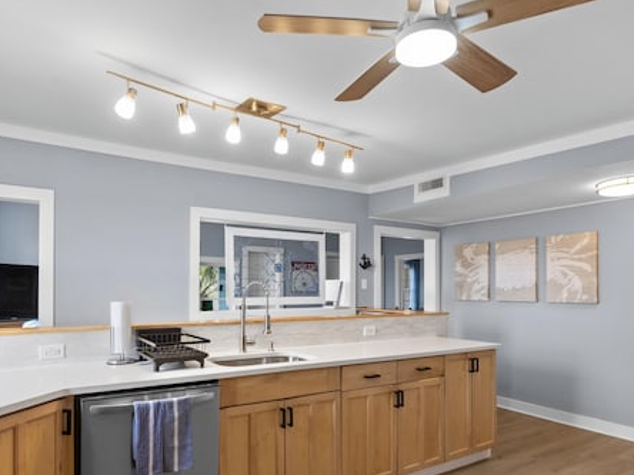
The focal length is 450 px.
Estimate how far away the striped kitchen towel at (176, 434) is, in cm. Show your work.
Edge pixels: (178, 397), (177, 472)
Physical size ≈ 35.4 cm
Size in the image = √((178 - 177)² + (472 - 397)²) = 75 px
Depth = focal length × physical size / size in the image = 450 × 35.4 / 75 = 212.4 cm
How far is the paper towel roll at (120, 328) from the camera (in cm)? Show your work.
Edge pixels: (119, 300), (122, 356)
Physical size ≈ 30.9 cm
Size in the image = √((122 - 119)² + (356 - 300)²) = 56 px
Depth = focal length × physical size / size in the image = 450 × 30.9 / 56 = 248.3 cm
